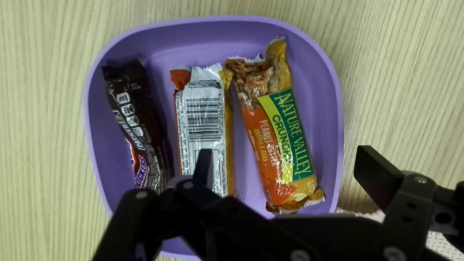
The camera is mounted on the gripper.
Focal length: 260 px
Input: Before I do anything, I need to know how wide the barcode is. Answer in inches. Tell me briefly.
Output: Approximately 0.9 inches.
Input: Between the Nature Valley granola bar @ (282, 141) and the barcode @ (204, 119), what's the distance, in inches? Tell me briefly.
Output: My estimate is 2.2 inches.
